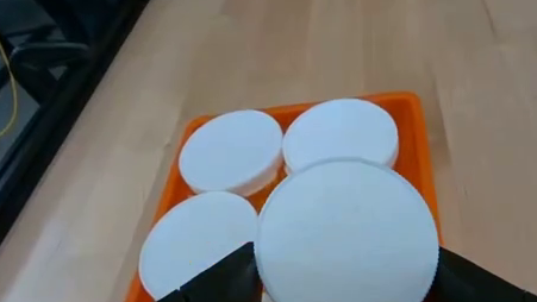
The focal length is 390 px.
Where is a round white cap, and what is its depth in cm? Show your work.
Position in the image: (344, 129)
Edge pixels: (285, 137), (397, 131)
Size in the image = √((397 − 285)² + (137 − 131)²) = 112 px
Actual size ≈ 4.3 cm
Depth = focal length × actual size / size in the image = 390 × 4.3 / 112 = 15.0 cm
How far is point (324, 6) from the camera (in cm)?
33.5
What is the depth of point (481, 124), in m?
0.219
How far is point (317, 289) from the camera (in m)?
0.095
